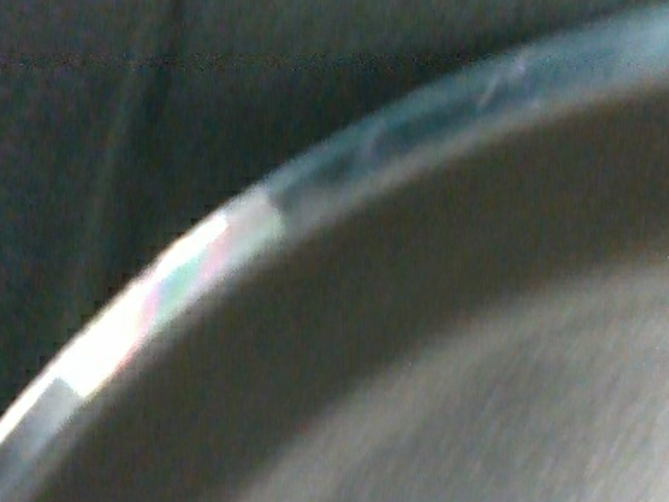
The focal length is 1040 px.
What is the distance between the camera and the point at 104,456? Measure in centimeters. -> Estimated at 12.4 cm.
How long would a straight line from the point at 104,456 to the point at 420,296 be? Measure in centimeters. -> roughly 4.3 cm
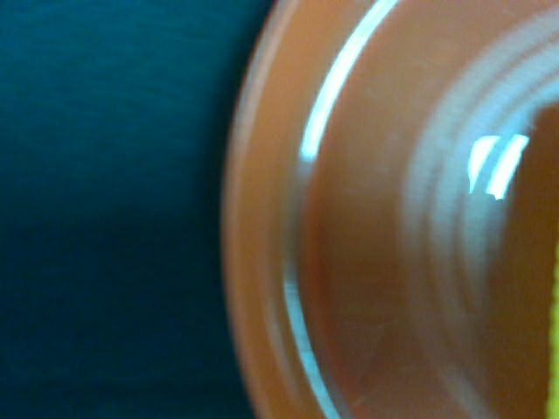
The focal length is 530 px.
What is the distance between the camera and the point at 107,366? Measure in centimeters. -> Estimated at 12.3 cm.
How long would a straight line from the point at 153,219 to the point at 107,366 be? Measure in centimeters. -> roughly 3.5 cm
